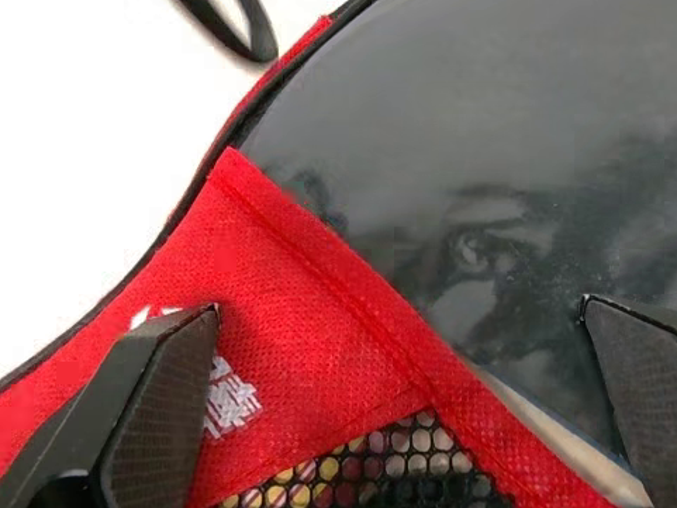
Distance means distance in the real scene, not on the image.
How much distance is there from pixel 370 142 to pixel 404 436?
0.197 feet

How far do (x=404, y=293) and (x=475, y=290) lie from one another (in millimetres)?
13

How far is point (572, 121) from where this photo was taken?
0.376 ft

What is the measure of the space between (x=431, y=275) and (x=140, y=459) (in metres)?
0.060

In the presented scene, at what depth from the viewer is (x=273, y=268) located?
0.111 meters

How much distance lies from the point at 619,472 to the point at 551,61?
8.3 cm

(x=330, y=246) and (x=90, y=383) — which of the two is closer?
(x=90, y=383)

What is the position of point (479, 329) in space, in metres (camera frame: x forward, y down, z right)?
(0.100, 0.014, 0.026)

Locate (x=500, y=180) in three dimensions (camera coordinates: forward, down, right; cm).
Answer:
(11.2, -1.5, 3.3)

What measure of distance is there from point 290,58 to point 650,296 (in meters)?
0.105

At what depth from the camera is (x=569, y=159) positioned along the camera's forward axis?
112mm

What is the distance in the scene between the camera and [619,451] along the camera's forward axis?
93 millimetres

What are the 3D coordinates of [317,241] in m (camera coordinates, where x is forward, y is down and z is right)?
(0.110, -0.002, -0.004)

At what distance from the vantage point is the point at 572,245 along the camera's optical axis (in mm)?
106

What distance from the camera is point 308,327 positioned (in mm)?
106

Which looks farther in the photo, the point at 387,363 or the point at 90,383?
the point at 387,363

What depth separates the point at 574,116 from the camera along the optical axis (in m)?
0.115

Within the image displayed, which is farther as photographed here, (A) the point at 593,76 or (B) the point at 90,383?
(A) the point at 593,76

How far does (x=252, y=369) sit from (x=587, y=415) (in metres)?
0.060

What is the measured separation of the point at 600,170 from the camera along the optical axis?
0.111 meters

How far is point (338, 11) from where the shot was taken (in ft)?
0.511
